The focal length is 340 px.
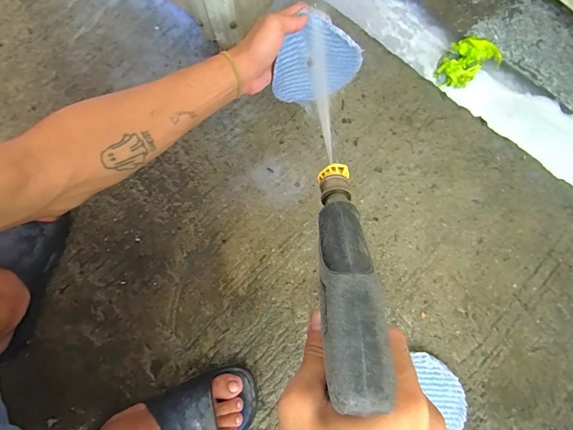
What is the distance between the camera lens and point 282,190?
1.886 ft

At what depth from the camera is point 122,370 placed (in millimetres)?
534

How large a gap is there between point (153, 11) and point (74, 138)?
1.375ft

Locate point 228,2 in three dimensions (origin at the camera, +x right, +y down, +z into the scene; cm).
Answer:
(-8.0, -29.4, 47.5)

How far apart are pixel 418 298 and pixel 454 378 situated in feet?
0.407

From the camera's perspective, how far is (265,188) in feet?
1.896

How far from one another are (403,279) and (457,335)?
0.390ft

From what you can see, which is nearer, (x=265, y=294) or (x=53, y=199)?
(x=53, y=199)

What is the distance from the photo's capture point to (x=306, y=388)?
0.190 meters

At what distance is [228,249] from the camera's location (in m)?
0.567

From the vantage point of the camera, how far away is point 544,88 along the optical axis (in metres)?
0.703

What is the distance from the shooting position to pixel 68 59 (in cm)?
60.2

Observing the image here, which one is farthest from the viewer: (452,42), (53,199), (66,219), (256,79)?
(452,42)

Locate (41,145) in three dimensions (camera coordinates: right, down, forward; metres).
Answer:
(-0.212, -0.061, 0.297)

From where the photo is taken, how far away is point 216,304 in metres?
0.557

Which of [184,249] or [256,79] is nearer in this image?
[256,79]

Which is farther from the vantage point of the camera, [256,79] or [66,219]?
[66,219]

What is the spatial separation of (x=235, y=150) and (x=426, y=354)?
1.461 feet

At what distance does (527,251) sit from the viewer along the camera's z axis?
0.559 m

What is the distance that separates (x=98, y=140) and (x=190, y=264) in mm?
280

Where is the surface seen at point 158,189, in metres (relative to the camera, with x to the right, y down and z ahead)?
(-0.214, -0.043, 0.573)

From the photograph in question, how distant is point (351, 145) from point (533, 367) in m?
0.453

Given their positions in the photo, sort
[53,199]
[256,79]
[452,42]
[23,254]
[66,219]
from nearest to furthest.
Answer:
[53,199]
[256,79]
[23,254]
[66,219]
[452,42]
